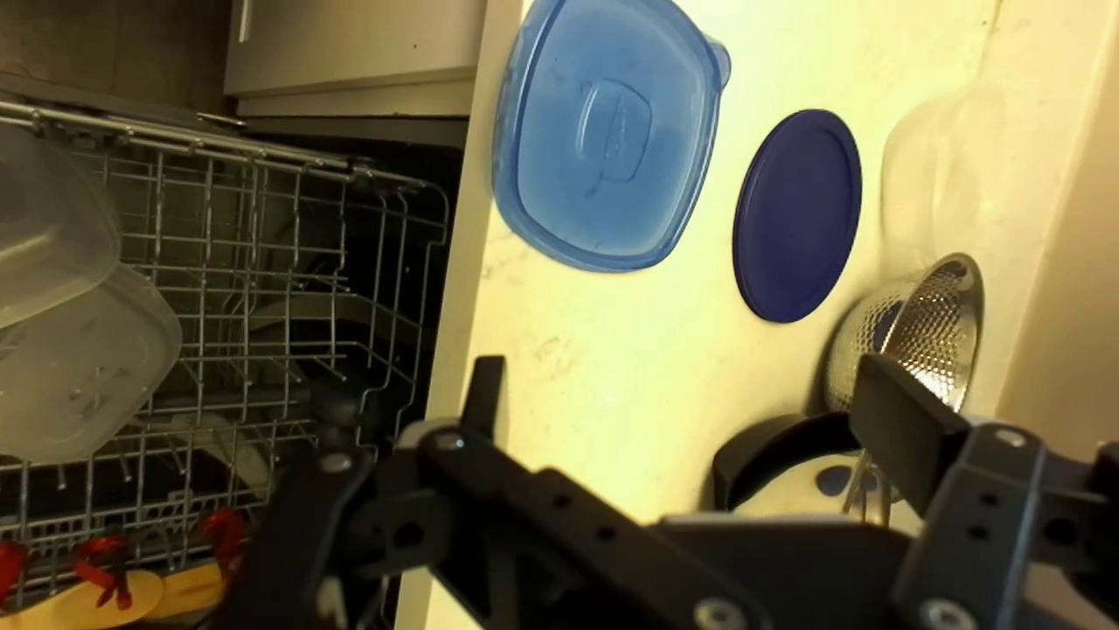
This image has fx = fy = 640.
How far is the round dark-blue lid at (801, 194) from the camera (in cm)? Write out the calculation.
Actual span ≈ 18.1 cm
Endpoints: (772, 322), (821, 110)
Span in the image = √((821 − 772)² + (322 − 110)²) = 218 px
Depth = focal length × actual span ÷ span in the image = 640 × 18.1 ÷ 218 = 53.1 cm
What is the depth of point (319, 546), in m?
0.089
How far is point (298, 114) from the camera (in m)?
0.756
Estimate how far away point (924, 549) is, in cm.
7.9
